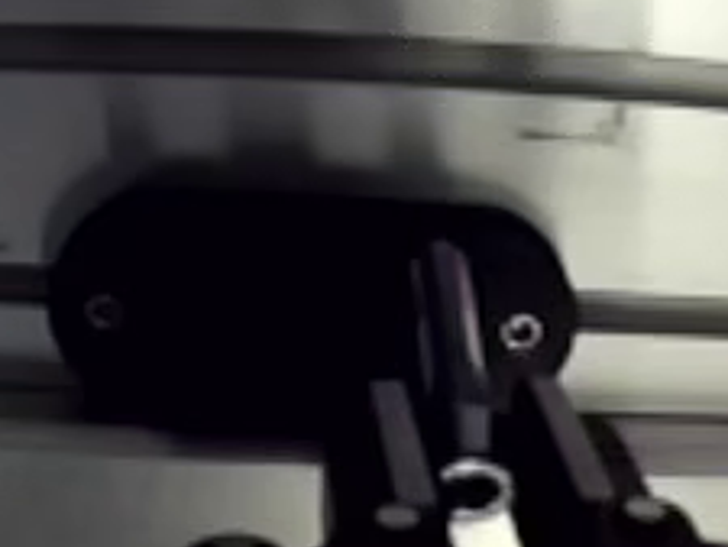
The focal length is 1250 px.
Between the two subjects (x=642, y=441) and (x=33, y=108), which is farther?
(x=642, y=441)

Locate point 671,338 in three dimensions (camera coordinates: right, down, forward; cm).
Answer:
(6.5, 1.3, 25.8)

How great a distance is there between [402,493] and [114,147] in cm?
11.5

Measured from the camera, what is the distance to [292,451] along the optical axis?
25.4 centimetres

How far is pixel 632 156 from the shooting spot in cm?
24.0

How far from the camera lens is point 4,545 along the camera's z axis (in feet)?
0.854

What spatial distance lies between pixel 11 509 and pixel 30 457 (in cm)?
1.5

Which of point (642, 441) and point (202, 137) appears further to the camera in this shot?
point (642, 441)

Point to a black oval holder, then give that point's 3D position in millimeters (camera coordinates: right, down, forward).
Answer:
[224,305], at (-27, 6, 236)

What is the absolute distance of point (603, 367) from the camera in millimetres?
260

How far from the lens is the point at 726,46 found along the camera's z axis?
0.758 feet

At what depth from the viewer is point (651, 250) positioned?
24.9 cm

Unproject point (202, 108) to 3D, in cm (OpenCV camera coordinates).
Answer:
(-3.0, -3.1, 23.2)

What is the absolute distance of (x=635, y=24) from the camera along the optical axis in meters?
0.228

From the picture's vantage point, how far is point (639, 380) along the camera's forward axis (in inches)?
10.32

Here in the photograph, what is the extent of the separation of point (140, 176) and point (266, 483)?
0.226 feet

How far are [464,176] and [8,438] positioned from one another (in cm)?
10.8
